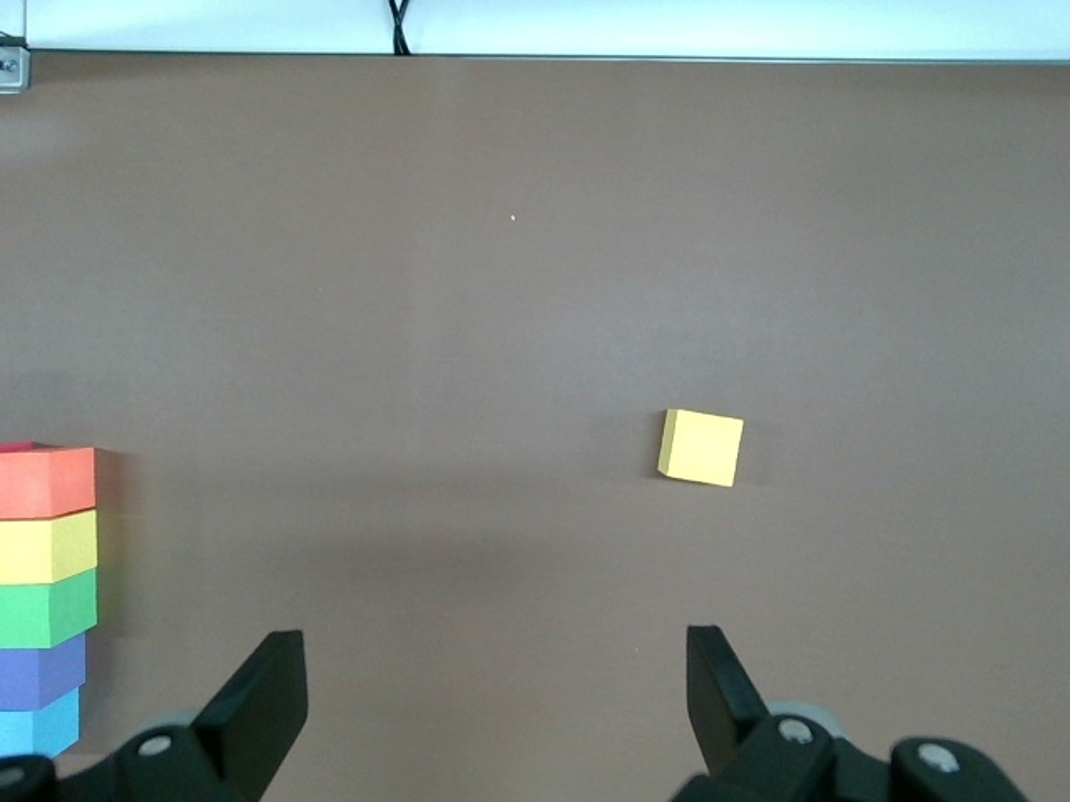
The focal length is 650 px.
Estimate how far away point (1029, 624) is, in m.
0.634
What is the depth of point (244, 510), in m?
0.662
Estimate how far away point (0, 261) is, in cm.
66.8
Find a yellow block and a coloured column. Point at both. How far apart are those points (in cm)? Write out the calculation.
Yellow block: pixel (699, 443), depth ≈ 58.6 cm
Coloured column: pixel (45, 483), depth ≈ 60.2 cm
Difference in the image plane ≈ 61.0 cm
Depth difference = 60.2 - 58.6 = 1.6 cm
Distance = √(difference in the image plane² + depth difference²) = √(61.0² + 1.6²) = 61.0 cm
